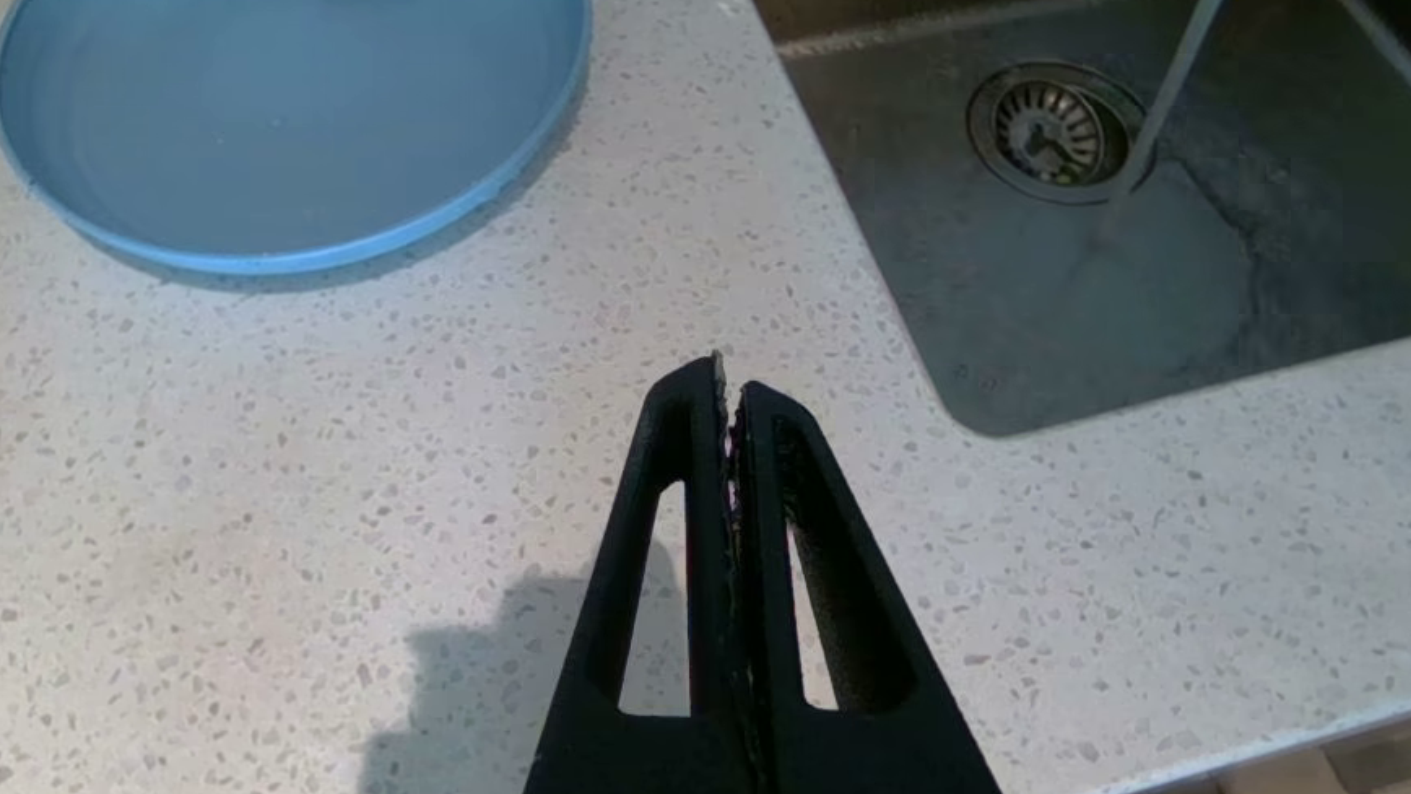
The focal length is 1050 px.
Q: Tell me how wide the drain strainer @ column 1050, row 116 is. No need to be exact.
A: 10 centimetres
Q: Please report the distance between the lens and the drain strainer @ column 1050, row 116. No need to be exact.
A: 65 centimetres
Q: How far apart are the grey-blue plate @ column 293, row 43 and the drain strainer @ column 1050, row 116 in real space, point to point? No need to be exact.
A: 48 centimetres
